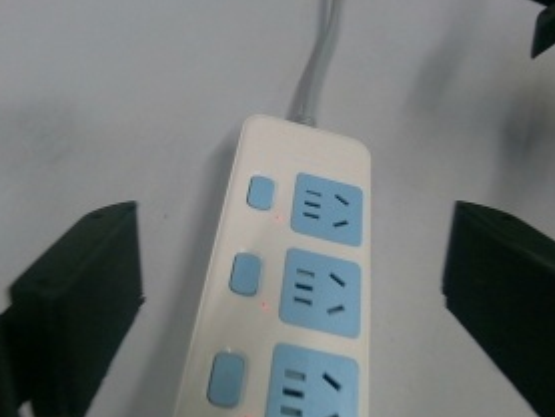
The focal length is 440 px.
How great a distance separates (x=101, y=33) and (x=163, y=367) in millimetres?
212

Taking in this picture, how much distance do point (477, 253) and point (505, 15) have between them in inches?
15.59

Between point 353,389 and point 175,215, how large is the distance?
116 mm

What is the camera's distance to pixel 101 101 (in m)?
0.245

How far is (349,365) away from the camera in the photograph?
0.172 m

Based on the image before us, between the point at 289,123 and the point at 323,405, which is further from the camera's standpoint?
the point at 289,123

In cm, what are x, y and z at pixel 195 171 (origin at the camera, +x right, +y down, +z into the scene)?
(-4.5, -2.0, 23.6)

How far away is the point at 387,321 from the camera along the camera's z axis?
0.716 ft

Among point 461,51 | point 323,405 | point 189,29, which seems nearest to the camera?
point 323,405

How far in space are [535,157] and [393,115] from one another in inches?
4.12

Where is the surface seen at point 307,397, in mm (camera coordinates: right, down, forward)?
(11, 70, 163)

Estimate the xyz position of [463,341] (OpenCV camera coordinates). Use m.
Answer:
(0.093, 0.067, 0.223)

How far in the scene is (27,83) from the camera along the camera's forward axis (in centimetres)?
23.9

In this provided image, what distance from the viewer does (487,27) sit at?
1.252ft

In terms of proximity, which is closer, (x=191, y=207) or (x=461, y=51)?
(x=191, y=207)

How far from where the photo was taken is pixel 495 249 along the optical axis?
0.085 meters

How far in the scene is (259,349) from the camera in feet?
0.550

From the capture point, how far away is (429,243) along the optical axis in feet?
0.815

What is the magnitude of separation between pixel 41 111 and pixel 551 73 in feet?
1.271

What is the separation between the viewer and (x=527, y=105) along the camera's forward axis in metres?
0.338

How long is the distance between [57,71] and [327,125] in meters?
0.167

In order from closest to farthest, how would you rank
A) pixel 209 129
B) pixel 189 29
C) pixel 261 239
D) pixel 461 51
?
pixel 261 239, pixel 209 129, pixel 189 29, pixel 461 51
